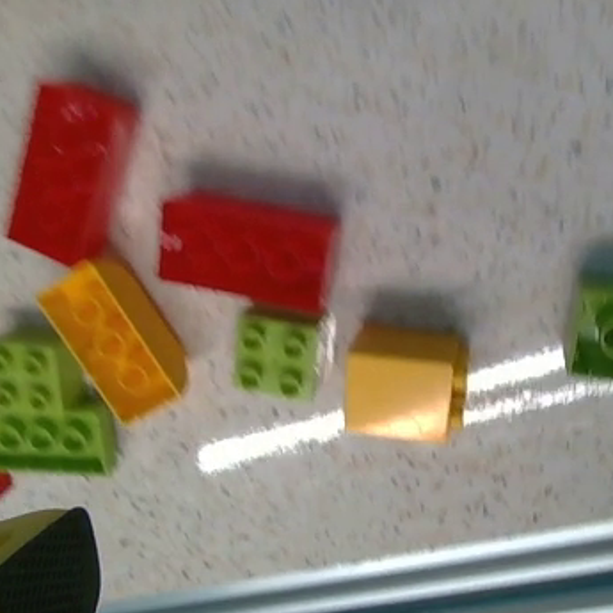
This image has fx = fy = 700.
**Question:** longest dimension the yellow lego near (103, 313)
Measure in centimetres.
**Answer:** Roughly 6 centimetres.

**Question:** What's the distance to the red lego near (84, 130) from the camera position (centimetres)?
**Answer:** Roughly 25 centimetres.

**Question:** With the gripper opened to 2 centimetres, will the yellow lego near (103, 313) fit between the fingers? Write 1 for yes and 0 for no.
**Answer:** 0

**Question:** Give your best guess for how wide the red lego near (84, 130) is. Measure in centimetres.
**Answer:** Roughly 3 centimetres.

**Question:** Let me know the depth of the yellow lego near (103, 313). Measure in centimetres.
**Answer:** Roughly 27 centimetres.

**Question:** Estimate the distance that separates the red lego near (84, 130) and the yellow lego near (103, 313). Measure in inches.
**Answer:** Roughly 3 inches.

